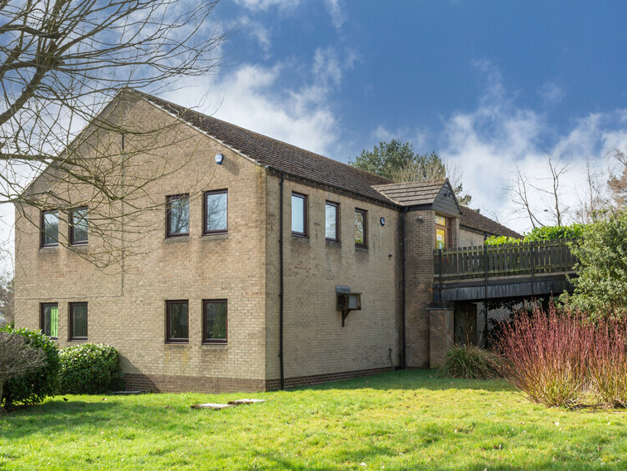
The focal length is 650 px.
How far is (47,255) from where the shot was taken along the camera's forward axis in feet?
70.0

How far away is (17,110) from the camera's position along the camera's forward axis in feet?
26.8

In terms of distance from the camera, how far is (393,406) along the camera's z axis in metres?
12.9

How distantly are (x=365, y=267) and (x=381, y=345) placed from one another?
2.70 m

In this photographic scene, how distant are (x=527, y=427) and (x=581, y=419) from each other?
4.34 feet

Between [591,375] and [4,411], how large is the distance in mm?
11466

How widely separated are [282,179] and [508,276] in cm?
859

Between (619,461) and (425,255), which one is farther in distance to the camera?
(425,255)

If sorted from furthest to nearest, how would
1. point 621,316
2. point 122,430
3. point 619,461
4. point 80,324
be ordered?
point 80,324 → point 621,316 → point 122,430 → point 619,461

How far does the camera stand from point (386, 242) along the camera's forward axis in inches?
880

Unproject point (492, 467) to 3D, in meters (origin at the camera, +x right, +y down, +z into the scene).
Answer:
(2.13, 2.76, 7.76)

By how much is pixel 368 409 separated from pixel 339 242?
26.8ft

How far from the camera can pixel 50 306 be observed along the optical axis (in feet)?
70.1

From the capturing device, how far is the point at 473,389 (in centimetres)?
1557

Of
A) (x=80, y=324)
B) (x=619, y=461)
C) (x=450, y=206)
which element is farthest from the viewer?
(x=450, y=206)

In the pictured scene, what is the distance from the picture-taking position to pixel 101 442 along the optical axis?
388 inches

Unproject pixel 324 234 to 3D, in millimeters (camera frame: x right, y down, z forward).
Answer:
(332, -25, 19284)

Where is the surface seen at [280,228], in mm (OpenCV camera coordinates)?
(-884, -179, 17478)

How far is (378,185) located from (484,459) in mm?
17427

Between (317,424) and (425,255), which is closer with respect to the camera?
(317,424)

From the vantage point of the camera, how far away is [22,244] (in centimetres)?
2205

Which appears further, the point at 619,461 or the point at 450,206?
the point at 450,206

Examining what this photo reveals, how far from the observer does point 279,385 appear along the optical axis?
1704cm
